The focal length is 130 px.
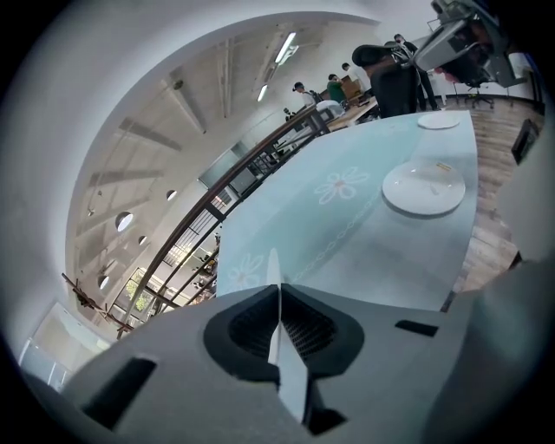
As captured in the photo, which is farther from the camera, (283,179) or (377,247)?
(283,179)

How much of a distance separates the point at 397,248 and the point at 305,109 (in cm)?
134.4

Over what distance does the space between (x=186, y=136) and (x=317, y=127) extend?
17.723 ft

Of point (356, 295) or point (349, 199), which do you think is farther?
point (349, 199)

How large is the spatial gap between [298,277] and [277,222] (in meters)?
0.214

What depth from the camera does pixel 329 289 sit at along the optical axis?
17.3 centimetres

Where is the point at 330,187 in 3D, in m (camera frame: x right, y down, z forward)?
(0.152, -0.093, 0.347)

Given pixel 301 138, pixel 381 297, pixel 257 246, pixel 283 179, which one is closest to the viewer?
pixel 381 297

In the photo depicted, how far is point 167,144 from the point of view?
138.31 inches

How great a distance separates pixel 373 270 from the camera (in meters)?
0.148

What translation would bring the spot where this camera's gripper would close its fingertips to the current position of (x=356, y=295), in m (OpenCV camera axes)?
(0.097, 0.044, 0.032)

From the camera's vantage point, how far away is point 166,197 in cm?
440.4

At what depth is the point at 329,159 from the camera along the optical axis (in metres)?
0.477

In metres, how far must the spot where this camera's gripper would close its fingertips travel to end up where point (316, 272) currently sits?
0.118

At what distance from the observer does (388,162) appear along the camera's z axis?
9.86 inches

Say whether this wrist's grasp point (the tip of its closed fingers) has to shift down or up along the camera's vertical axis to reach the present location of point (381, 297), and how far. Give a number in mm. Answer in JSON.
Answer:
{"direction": "down", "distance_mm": 40}

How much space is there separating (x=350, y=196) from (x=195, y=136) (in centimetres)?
611.1

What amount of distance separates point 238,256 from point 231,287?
0.385ft

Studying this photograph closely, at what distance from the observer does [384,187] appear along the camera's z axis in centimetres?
20.5

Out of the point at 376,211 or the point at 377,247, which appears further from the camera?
the point at 376,211

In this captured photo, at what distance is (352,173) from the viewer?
32.5 cm

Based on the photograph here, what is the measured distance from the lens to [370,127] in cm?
44.2

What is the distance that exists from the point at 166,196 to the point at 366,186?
647.1 cm

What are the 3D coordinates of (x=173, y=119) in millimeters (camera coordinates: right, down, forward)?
(-3209, -3180, 2809)

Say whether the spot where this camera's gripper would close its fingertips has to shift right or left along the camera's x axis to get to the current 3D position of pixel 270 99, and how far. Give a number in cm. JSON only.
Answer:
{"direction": "left", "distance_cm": 29.0}

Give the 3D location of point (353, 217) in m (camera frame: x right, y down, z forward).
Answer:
(0.148, -0.007, 0.231)

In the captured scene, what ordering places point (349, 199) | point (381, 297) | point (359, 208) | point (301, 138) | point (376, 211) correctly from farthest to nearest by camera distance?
point (301, 138) > point (349, 199) > point (359, 208) > point (376, 211) > point (381, 297)
